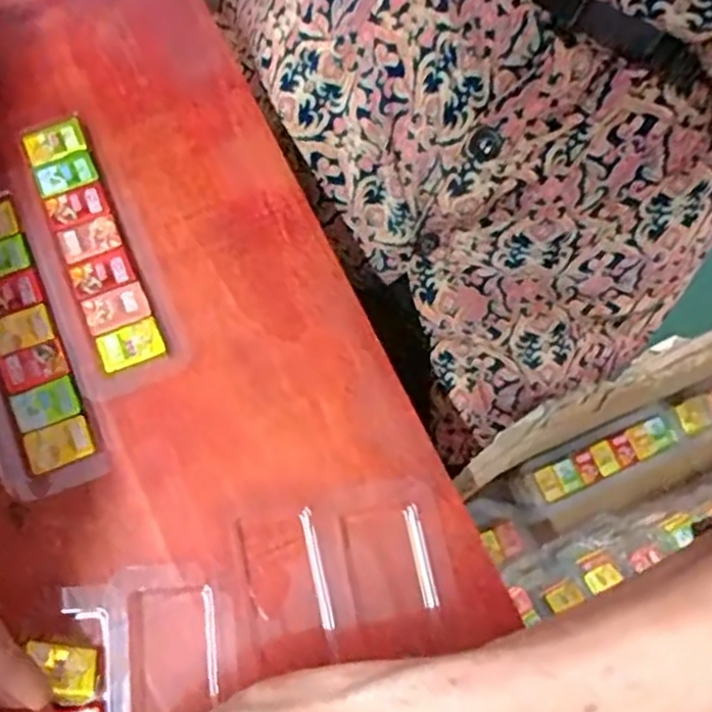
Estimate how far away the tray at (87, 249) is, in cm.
29.4
